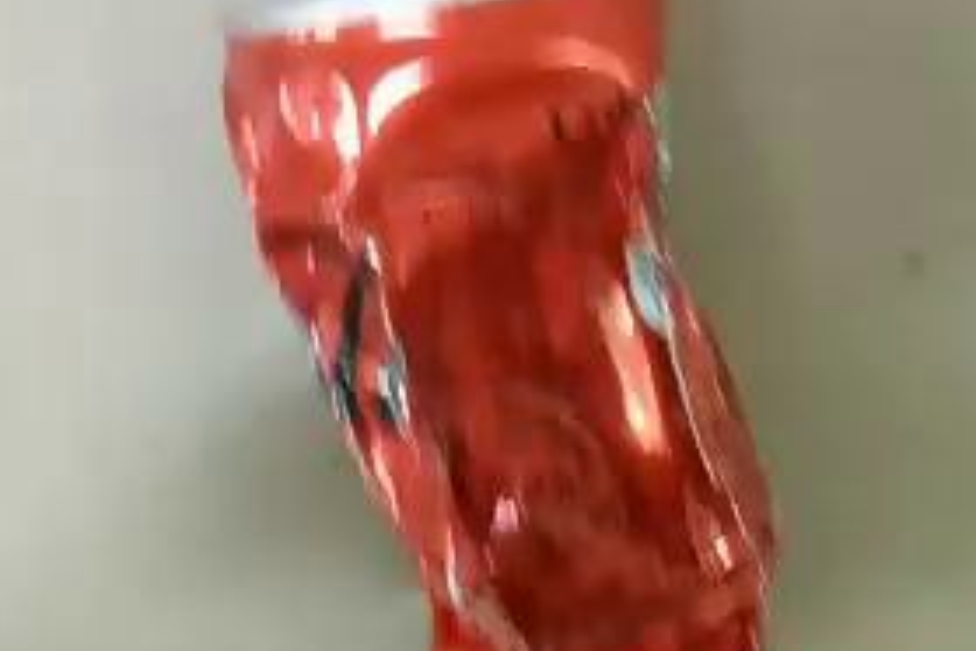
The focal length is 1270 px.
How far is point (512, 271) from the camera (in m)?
0.130
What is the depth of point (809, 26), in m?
0.161
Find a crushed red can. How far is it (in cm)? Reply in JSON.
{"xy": [442, 131], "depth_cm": 12.2}
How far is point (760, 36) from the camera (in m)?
0.162
